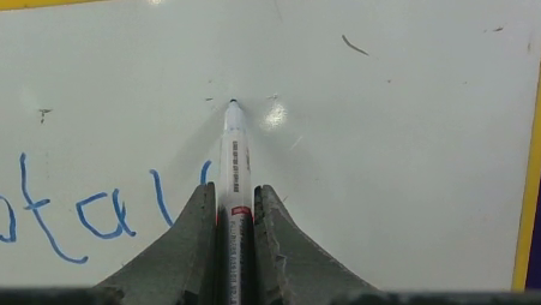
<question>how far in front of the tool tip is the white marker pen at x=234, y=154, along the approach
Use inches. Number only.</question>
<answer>0.7</answer>
